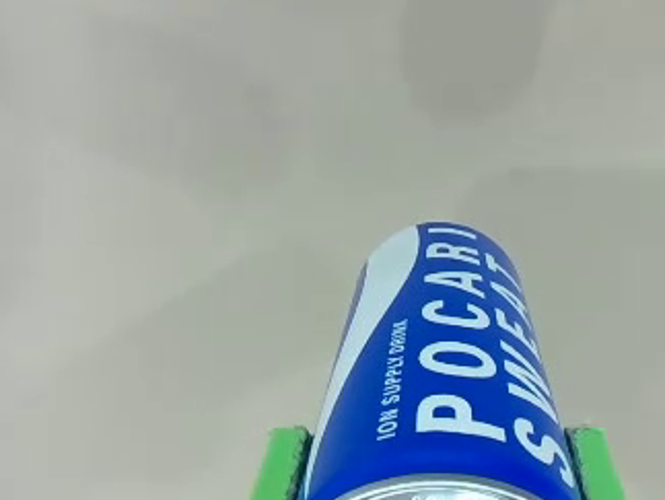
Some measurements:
In camera coordinates, the can near (x=437, y=381) has a depth of 123 mm.
The z-distance from the camera to the point at (x=622, y=157) is 292 mm.
The camera is separated from the point at (x=151, y=215) by 312 mm.
The point at (x=71, y=147) lies at a distance from the can near (x=437, y=381) of about 232 mm.
Of the point at (x=219, y=490) and the point at (x=71, y=147), the more remote from the camera is the point at (x=219, y=490).
